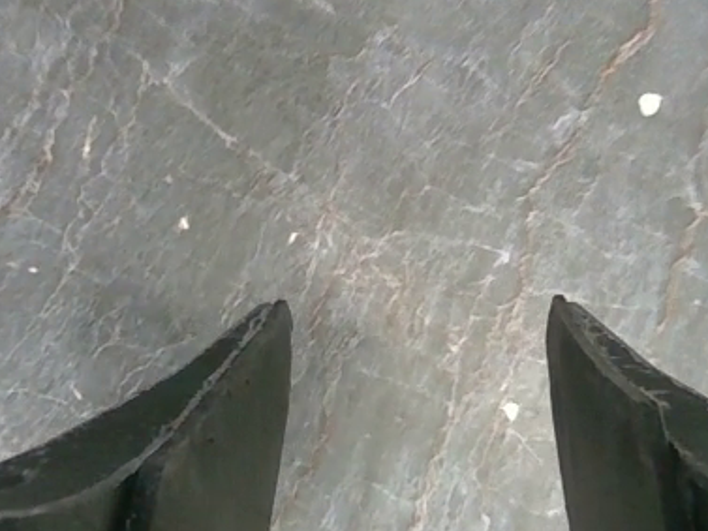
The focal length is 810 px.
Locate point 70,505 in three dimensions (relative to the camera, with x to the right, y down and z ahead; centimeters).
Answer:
(-2.2, 1.9, 6.6)

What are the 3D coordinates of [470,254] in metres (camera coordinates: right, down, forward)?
(0.031, -0.003, 0.214)

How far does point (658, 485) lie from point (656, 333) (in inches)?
6.34

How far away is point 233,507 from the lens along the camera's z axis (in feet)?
0.342

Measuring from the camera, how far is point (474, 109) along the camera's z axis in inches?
8.47

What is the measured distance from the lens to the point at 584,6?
0.739 feet

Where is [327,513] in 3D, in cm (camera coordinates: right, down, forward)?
(-0.6, 6.0, 20.2)

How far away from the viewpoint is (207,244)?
196 millimetres

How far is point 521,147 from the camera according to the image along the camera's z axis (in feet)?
0.716

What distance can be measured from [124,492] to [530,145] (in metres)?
0.170

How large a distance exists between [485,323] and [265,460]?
0.339 ft

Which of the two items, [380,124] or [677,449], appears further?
[380,124]

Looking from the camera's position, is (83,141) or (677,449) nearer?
(677,449)

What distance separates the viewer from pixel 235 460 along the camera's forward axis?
0.344 ft

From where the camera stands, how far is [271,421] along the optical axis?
0.419 ft

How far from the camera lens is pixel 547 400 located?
8.57 inches

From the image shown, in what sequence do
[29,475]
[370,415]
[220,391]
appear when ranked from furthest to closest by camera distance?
1. [370,415]
2. [220,391]
3. [29,475]

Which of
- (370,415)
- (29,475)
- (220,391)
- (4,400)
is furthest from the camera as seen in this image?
(370,415)

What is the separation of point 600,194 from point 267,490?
0.139 meters

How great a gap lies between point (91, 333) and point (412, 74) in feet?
0.333

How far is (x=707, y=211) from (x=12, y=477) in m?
0.210

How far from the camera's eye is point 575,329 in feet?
0.409

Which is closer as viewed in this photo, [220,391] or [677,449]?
[677,449]
